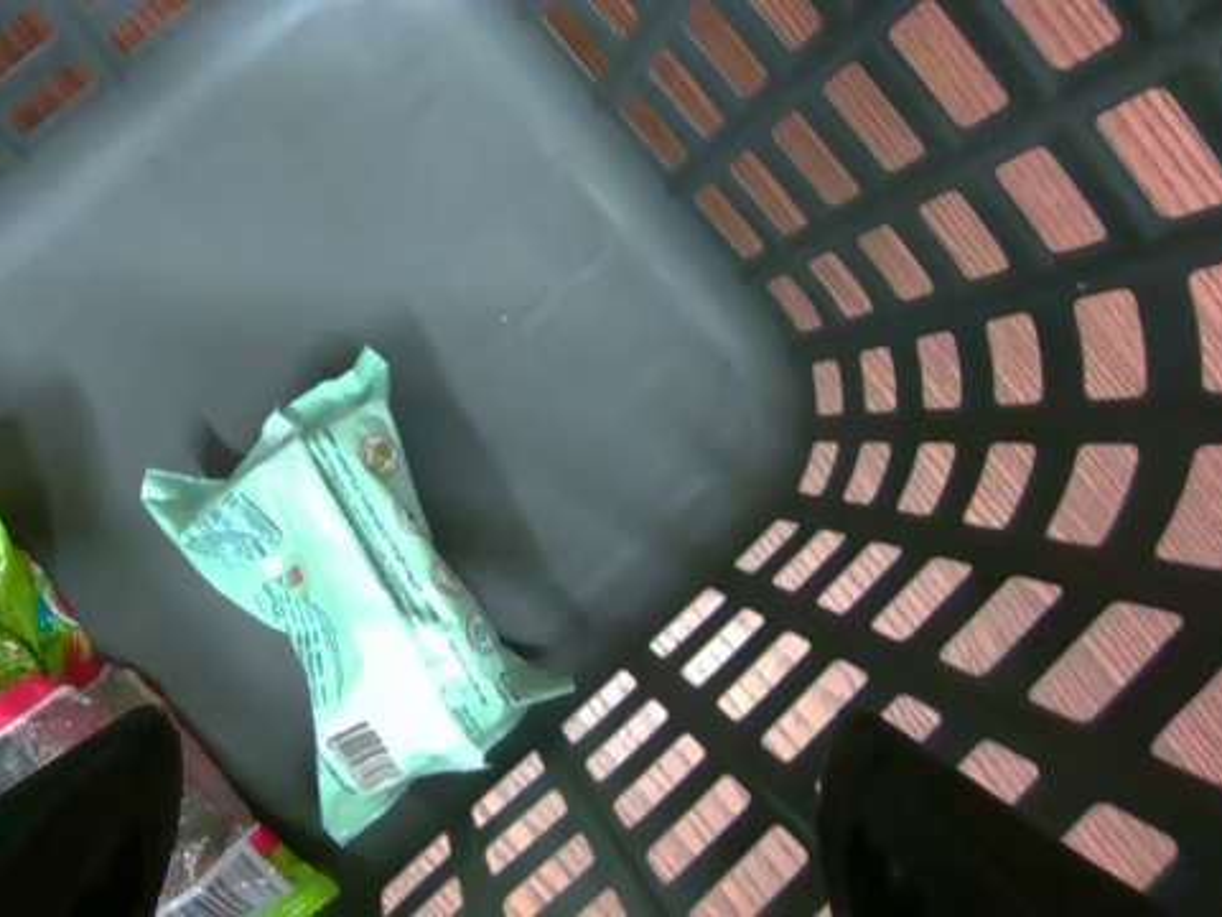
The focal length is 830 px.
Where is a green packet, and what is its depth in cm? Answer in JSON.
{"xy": [301, 536], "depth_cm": 22.3}
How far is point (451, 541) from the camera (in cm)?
26.5
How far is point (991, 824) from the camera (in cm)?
6.6
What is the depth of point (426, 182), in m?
0.263
